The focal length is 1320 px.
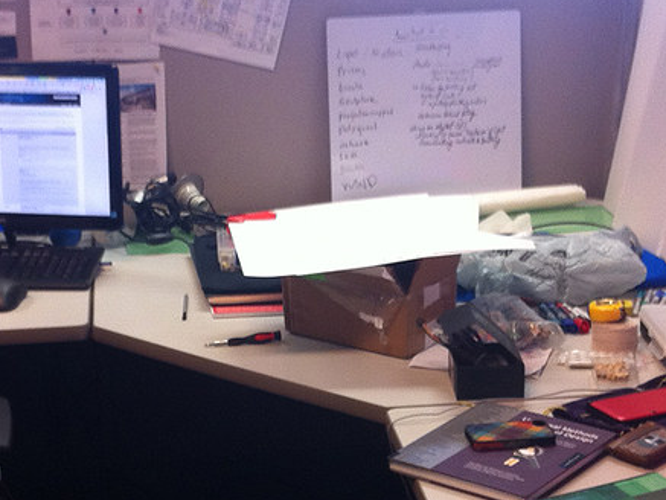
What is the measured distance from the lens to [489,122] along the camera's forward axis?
2778mm

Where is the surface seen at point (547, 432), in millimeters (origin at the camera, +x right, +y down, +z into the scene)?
(282, 240, 1740)

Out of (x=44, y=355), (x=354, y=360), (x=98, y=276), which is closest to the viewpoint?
(x=354, y=360)

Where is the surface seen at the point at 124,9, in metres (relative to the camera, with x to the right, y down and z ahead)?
(-0.42, -0.48, 2.65)

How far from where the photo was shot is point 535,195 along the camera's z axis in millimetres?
2723

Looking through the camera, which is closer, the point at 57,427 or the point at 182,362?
the point at 182,362

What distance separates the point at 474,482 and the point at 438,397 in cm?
30

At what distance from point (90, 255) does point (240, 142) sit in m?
0.44

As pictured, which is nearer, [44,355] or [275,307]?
[275,307]

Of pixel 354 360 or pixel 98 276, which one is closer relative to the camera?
pixel 354 360

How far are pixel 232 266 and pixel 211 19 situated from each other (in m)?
0.56

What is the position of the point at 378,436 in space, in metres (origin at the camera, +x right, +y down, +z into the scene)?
(0.11, 0.45, 3.15)

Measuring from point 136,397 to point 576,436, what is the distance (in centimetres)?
148

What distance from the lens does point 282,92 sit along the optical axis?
2.73 meters

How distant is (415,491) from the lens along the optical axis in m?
1.69

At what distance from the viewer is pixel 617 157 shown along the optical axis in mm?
2760

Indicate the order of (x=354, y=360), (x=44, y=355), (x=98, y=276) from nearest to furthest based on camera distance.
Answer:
(x=354, y=360), (x=98, y=276), (x=44, y=355)

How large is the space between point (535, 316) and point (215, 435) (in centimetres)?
114

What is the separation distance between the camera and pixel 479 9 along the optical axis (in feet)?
9.05

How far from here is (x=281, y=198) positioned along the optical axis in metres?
2.78

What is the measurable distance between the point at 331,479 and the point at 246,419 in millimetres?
253

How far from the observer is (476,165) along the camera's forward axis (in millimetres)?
2778

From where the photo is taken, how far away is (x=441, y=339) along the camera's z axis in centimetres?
204
